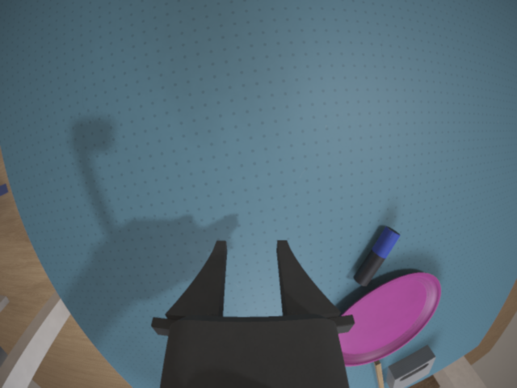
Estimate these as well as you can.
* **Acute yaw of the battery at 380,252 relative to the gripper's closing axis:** 66°
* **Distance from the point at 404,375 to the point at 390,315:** 194 mm
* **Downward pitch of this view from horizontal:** 71°
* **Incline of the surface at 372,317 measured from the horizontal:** 0°
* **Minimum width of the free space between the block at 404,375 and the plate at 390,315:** 90 mm
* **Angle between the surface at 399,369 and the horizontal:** 90°
